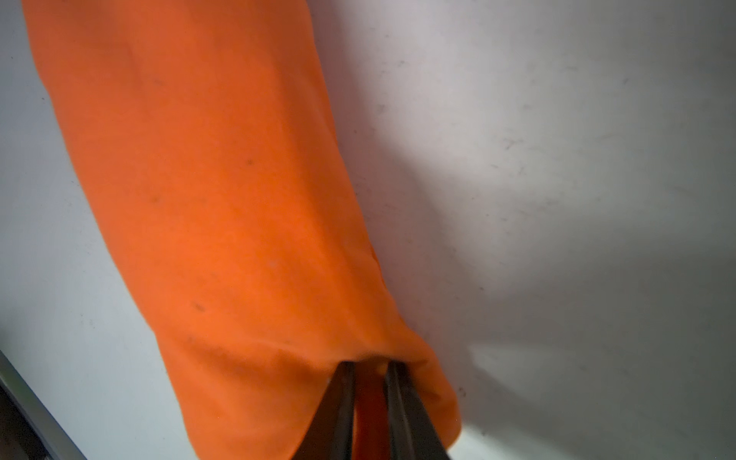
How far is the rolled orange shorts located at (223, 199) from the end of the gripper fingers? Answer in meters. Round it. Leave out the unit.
0.08
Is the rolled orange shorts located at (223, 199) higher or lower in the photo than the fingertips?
higher
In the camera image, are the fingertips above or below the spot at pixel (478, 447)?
above
